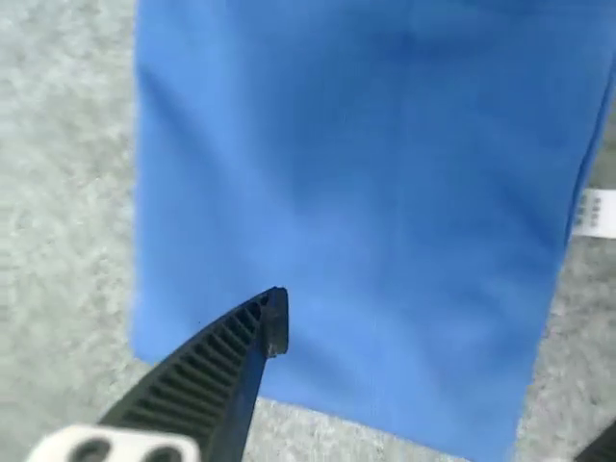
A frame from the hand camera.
What is the depth value of the surface at x=507, y=427?
Answer: 0.17 meters.
In this picture, how far from the camera is the surface at x=391, y=428?
Answer: 0.18 meters.
Please report the distance between the lens and the surface at x=142, y=352.
Answer: 0.20 meters.
How far is the surface at x=210, y=344 from me, looking through this camera?
Answer: 0.10 meters.
How much distance lies between the surface at x=391, y=428 and the small white label @ x=597, y=213, point to point?
Answer: 0.11 meters.
Estimate the real-world distance between the surface at x=507, y=427 and the surface at x=210, y=344.
Answer: 0.13 meters.
Depth to the surface at x=577, y=293, please.
Answer: 0.15 meters.
In this photo, does the small white label @ x=597, y=213 lie less than 0.3 meters from the point the shot was taken from? (yes/no)
Answer: Yes.
